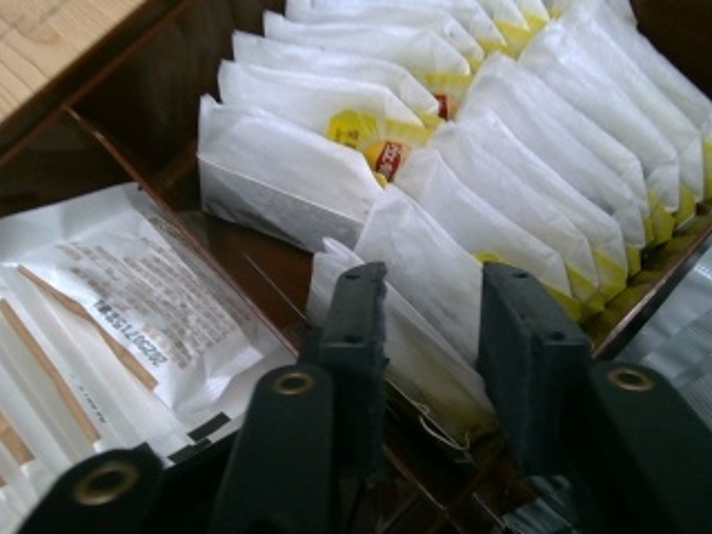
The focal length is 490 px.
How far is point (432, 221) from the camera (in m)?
0.123
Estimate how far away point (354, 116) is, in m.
0.130
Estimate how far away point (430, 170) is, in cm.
12.4
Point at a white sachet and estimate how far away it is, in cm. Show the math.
Position in the image: (301, 194)
Endpoints: (198, 148), (365, 211)
Apparent span = sqrt((365 - 198)**2 + (211 - 148)**2) = 178 px
Physical span ~ 5.3 cm
Distance from the camera = focal length * physical span / apparent span = 490 * 5.3 / 178 = 14.6 cm
